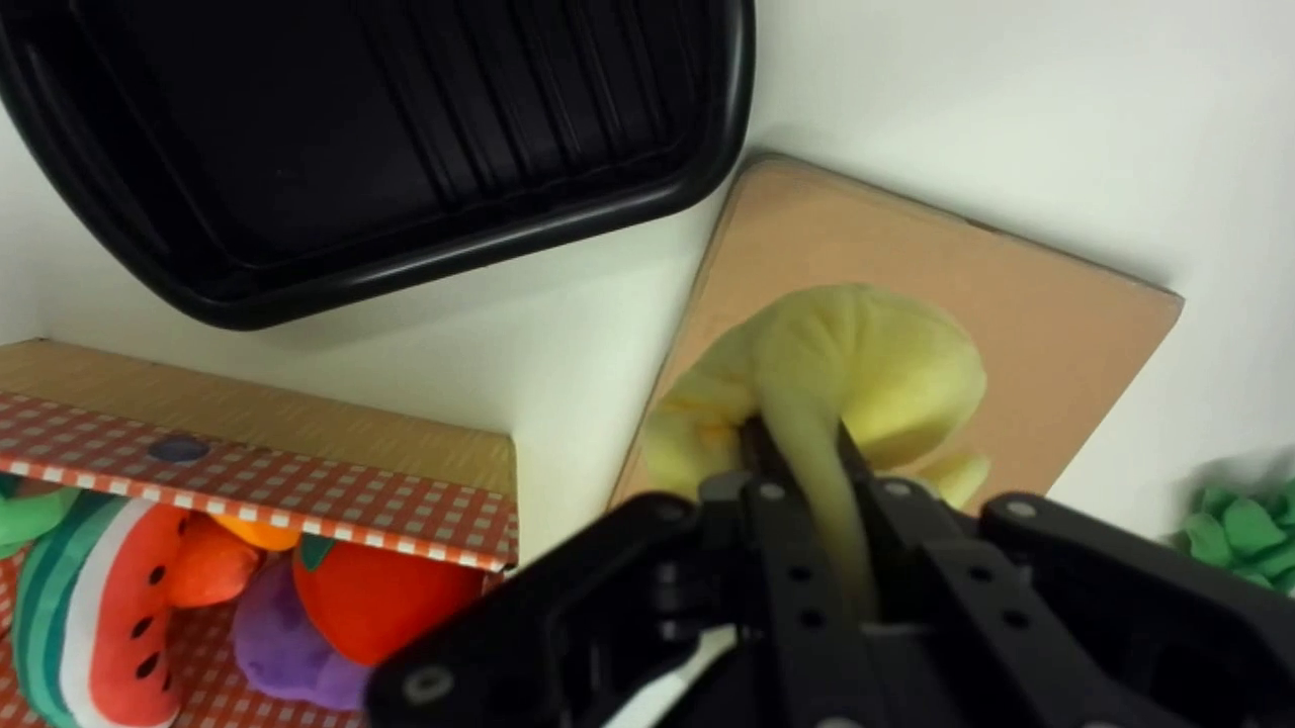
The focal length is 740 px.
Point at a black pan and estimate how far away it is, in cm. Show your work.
Position in the image: (406, 130)
Endpoints: (38, 165), (731, 165)
Size in pixels = 731 − 38 = 693 px
Real size ≈ 24.8 cm
Depth = focal length × real size ÷ size in pixels = 740 × 24.8 ÷ 693 = 26.5 cm
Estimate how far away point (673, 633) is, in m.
0.123
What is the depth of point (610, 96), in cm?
26.8
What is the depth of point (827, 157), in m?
0.273
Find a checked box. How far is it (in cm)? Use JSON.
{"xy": [325, 489], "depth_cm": 26.0}
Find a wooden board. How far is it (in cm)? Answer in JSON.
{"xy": [1053, 334], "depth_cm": 28.5}
